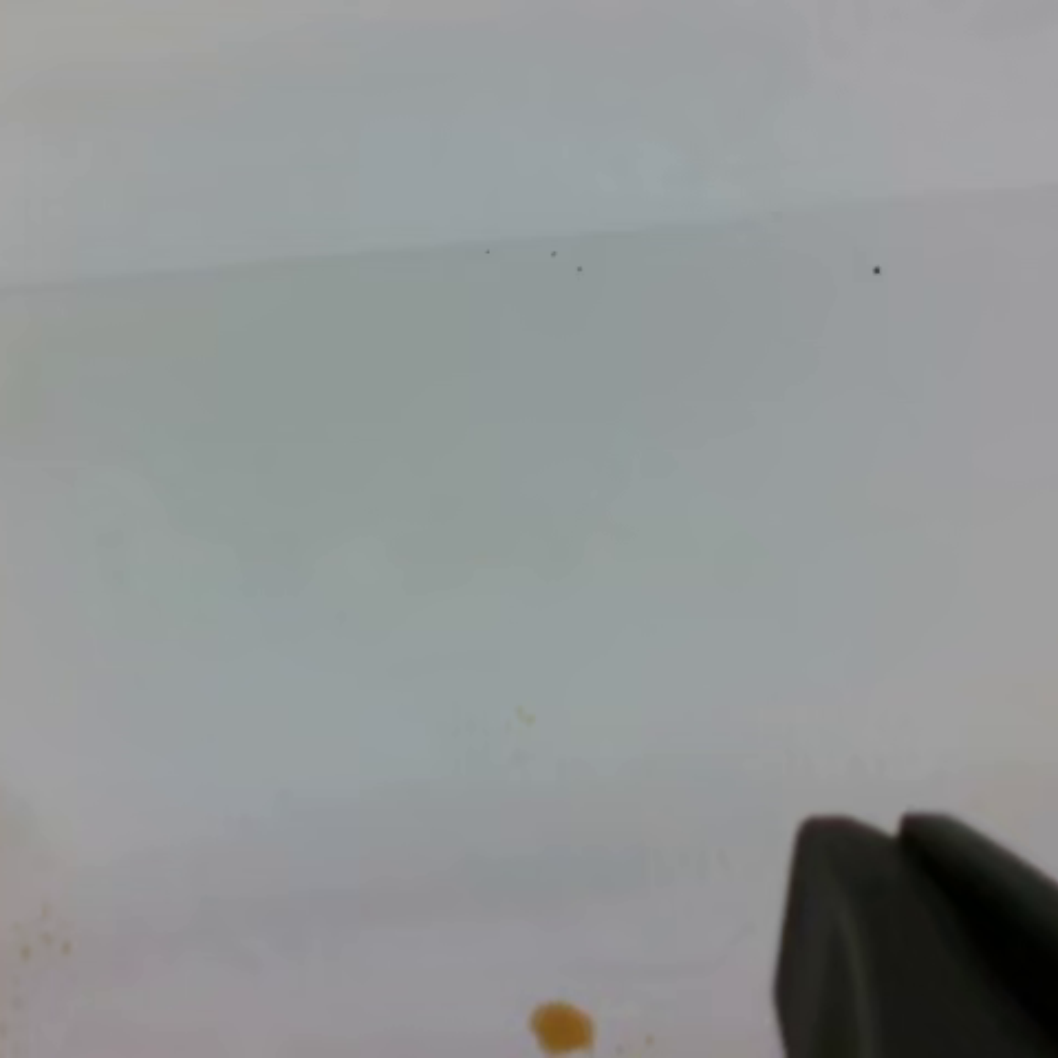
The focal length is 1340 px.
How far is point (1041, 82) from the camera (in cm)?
59.0
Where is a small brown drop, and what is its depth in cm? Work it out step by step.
Location: (563, 1023)
Edge pixels: (530, 1028), (594, 1028)
Apparent size = 594 - 530 = 64 px
Physical size: about 1.3 cm
Depth = focal length * physical size / apparent size = 1340 * 1.3 / 64 = 27.2 cm
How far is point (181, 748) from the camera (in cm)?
33.3
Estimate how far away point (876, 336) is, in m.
0.48
